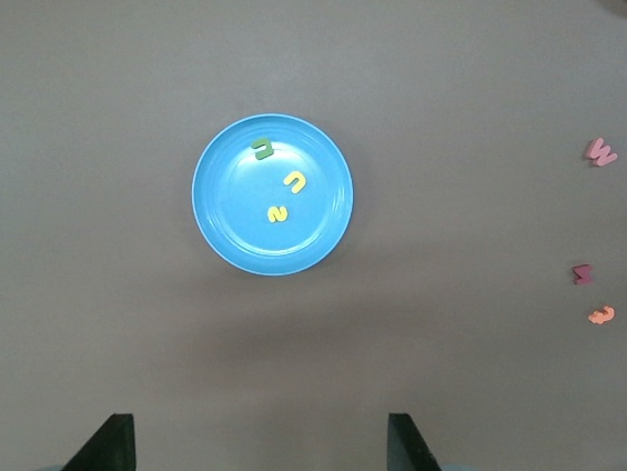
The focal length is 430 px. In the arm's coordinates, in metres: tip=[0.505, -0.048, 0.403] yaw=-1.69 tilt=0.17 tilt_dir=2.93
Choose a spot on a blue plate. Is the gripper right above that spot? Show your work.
Blue plate: pixel (272, 227)
Where the gripper would land: (286, 230)
Offset right in the picture ≈ -0.017 m
Offset up in the picture ≈ 0.005 m
Picture right, in the arm's axes = (cos(yaw), sin(yaw)) = (cos(-1.69), sin(-1.69)) = (-0.119, -0.993)
Picture up, in the arm's axes = (-sin(yaw), cos(yaw)) = (0.993, -0.119)
Move = offset right × picture right + offset up × picture up = -0.017 × (-0.119, -0.993) + 0.005 × (0.993, -0.119) = (0.007, 0.016) m
Goal = tip + move = (0.505, -0.048) + (0.007, 0.016) = (0.512, -0.032) m
Distance to move = √(0.007² + 0.016²) = 0.017 m
Lined up (within 0.02 m)? 0.017 < 0.02, so yes
